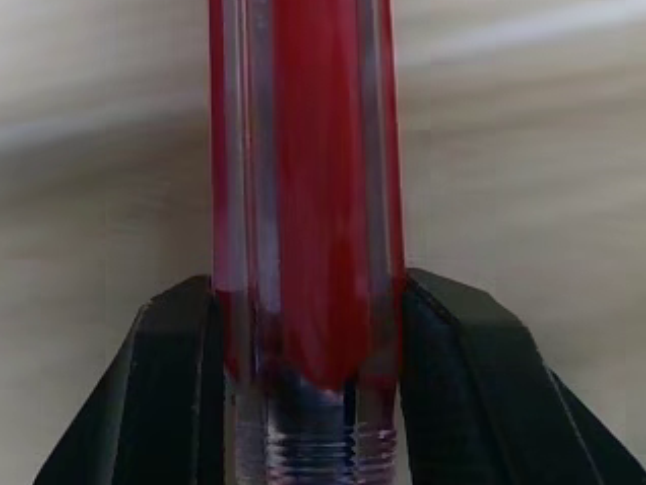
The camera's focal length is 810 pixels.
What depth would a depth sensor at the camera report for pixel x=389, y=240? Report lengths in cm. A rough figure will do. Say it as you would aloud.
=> nine centimetres
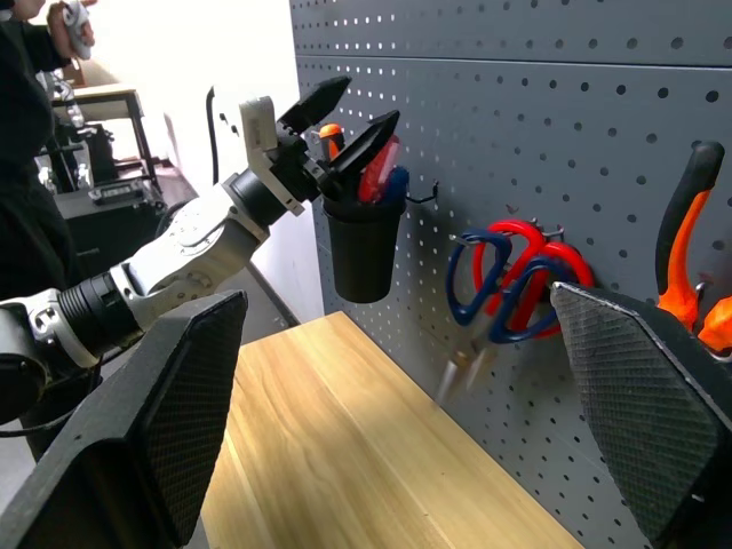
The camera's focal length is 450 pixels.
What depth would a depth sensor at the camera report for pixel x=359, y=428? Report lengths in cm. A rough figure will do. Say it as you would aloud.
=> fifty-four centimetres
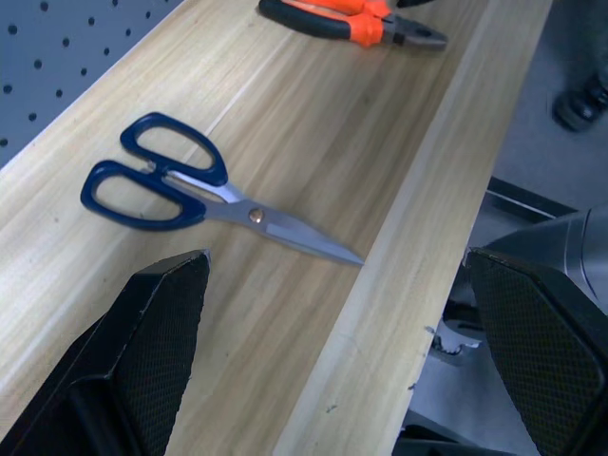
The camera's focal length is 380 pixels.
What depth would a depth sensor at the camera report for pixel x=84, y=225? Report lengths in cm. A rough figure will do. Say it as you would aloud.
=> twenty-four centimetres
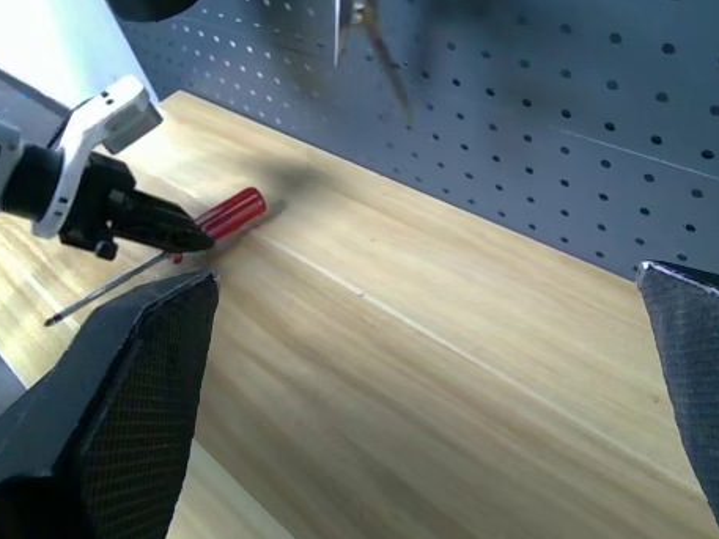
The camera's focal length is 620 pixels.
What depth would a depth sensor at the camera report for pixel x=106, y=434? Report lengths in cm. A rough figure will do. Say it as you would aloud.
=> six centimetres
